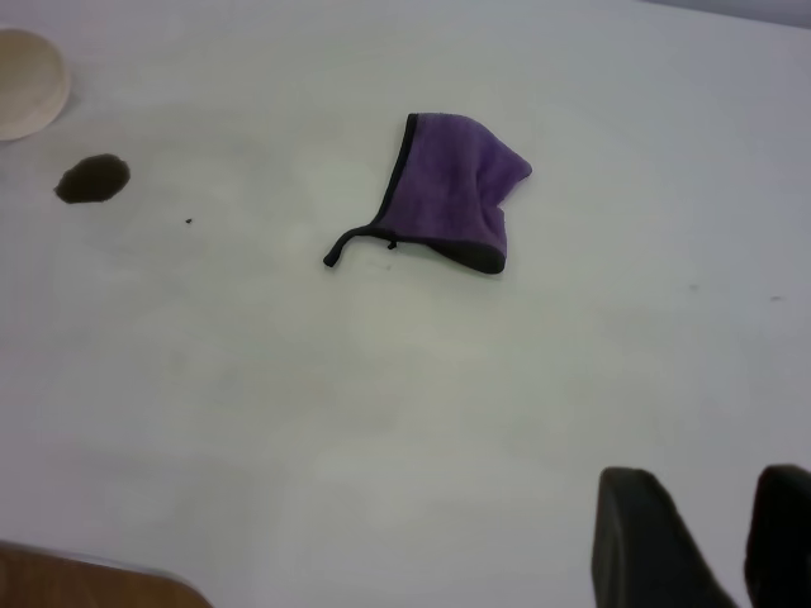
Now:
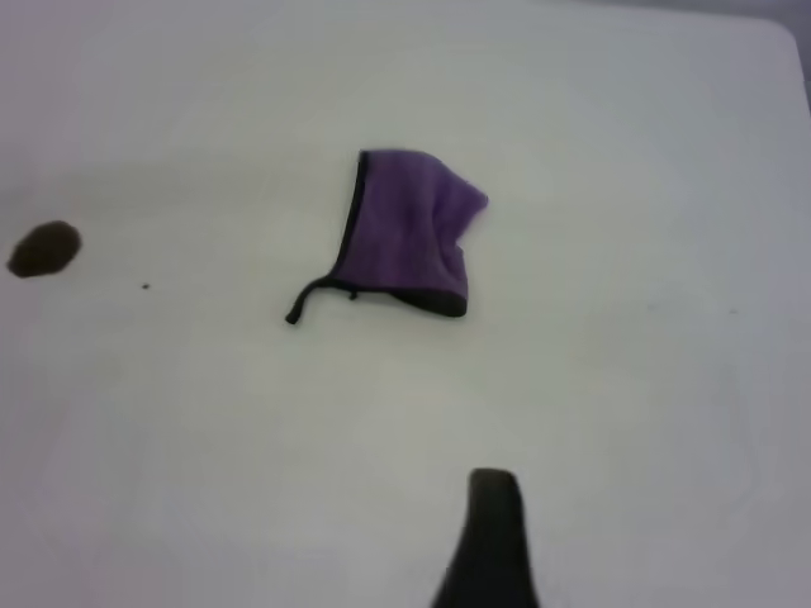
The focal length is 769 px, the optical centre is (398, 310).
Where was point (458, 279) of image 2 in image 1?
[498, 237]
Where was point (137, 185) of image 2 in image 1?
[188, 129]
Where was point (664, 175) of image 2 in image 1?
[707, 161]
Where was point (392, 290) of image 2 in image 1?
[431, 242]
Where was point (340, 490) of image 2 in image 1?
[366, 427]
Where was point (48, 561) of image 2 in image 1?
[66, 469]
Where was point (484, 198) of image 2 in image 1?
[528, 167]
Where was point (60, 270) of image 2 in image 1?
[106, 199]
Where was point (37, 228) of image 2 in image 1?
[88, 159]
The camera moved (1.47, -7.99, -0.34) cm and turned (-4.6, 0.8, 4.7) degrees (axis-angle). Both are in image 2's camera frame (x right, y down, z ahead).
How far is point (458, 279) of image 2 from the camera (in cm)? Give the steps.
Match in image 1: (498, 237)
Lens distortion: small
Corrected for the turn = (498, 237) rotated by (4.6, -0.8, -4.7) degrees = (479, 167)
Parallax in y = 167 - 279 = -112 px
Pixels from centre = 167 - 310 = -143 px
Depth = (focal length * move down - pixels from centre * move ahead) / parallax = (769 * (-7.99) - (-143) * (-0.34)) / (-112) = (-6144.31 - 48.62) / (-112) = -6192.93 / (-112) = 55.3 cm
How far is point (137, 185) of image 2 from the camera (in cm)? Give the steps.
Match in image 1: (188, 129)
Lens distortion: small
Corrected for the turn = (188, 129) rotated by (4.6, -0.8, -4.7) degrees = (155, 81)
Parallax in y = 81 - 185 = -104 px
Pixels from centre = 81 - 310 = -229 px
Depth = (focal length * move down - pixels from centre * move ahead) / parallax = (769 * (-7.99) - (-229) * (-0.34)) / (-104) = (-6144.31 - 77.86) / (-104) = -6222.17 / (-104) = 59.8 cm
